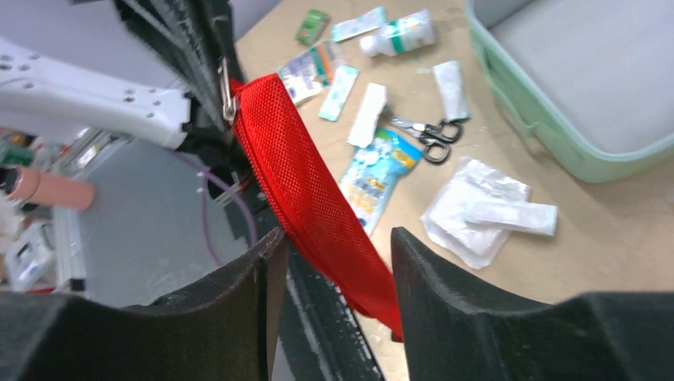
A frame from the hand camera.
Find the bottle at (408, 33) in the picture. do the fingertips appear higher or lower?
lower
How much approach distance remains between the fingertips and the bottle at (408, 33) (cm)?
~37.6 centimetres
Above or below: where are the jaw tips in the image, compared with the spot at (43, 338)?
above
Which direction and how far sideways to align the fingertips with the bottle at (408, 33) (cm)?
right: 8.8 centimetres
